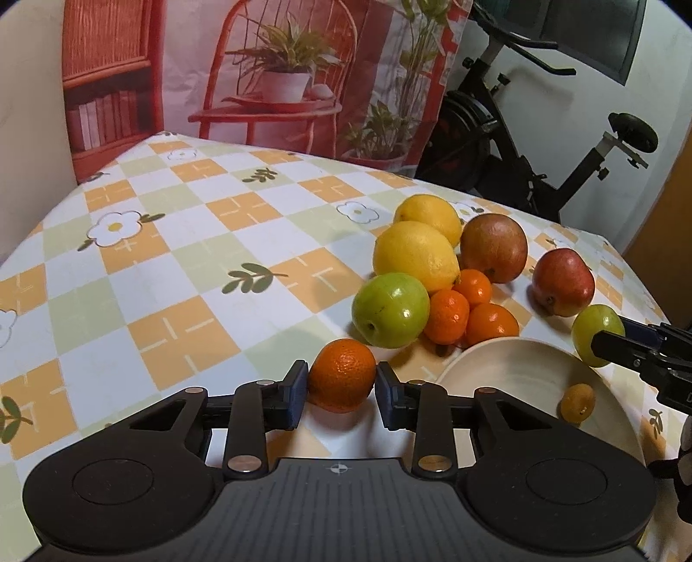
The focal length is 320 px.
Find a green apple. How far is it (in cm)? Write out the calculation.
Position in the image: (390, 309)
Edge pixels: (361, 333), (423, 285)
Apparent size = √((423 − 361)² + (333 − 285)²) = 78 px
True size ≈ 4.8 cm
Distance = focal length × true size / apparent size = 320 × 4.8 / 78 = 19.7 cm
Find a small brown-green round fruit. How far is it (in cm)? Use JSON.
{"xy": [578, 403], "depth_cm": 16.8}
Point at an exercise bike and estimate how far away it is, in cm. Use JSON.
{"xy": [457, 158], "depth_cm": 123.3}
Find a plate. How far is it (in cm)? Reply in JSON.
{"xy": [534, 371], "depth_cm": 19.8}
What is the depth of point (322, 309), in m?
0.22
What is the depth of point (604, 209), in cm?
103.2
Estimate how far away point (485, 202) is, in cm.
44.5
